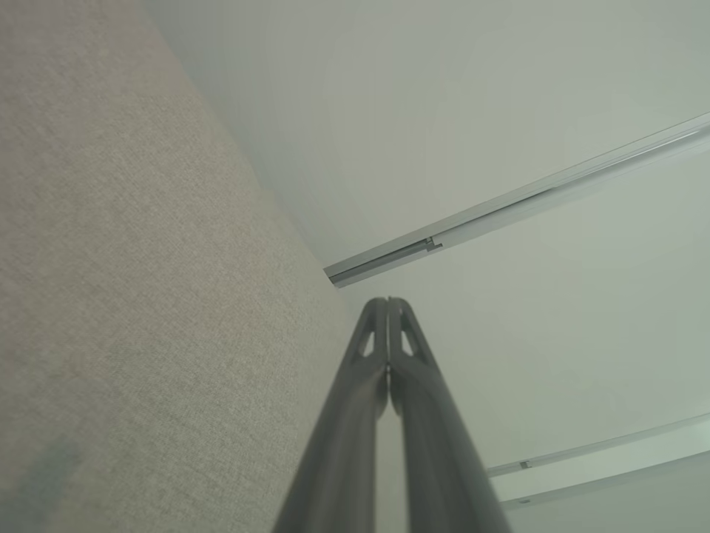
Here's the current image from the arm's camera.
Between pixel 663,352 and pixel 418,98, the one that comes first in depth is pixel 418,98.
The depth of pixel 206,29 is 557 mm.
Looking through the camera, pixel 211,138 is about 337 mm away.
